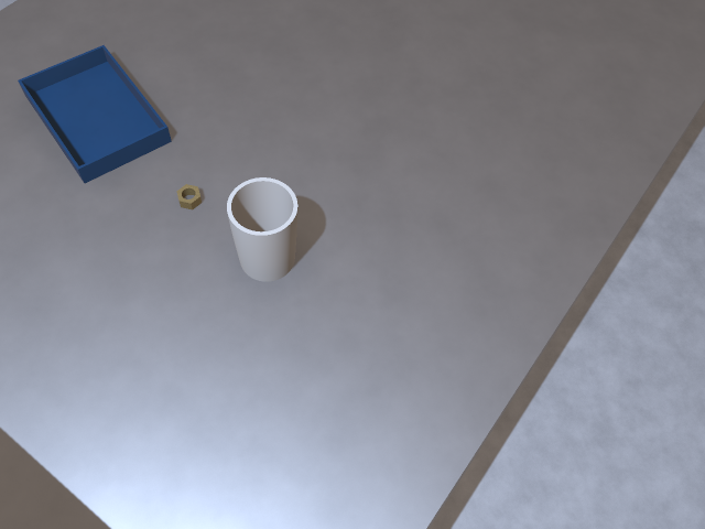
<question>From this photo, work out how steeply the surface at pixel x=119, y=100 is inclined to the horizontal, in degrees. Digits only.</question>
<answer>0</answer>
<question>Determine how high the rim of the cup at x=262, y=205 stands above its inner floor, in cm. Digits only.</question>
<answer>9.7</answer>
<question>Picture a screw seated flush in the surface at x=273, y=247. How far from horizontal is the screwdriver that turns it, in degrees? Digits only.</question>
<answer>2</answer>
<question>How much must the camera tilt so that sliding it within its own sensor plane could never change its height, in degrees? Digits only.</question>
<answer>30</answer>
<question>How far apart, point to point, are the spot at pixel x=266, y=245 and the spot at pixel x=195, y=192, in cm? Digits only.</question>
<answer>16.6</answer>
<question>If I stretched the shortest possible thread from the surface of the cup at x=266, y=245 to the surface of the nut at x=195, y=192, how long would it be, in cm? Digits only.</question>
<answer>7.9</answer>
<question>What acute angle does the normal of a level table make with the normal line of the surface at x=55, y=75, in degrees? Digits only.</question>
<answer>89</answer>
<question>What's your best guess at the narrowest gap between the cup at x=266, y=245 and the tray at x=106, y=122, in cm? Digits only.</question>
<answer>18.0</answer>
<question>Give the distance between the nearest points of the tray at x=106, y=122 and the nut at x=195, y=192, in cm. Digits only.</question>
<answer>7.9</answer>
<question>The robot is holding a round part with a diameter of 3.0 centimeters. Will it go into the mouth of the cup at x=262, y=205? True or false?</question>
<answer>True</answer>
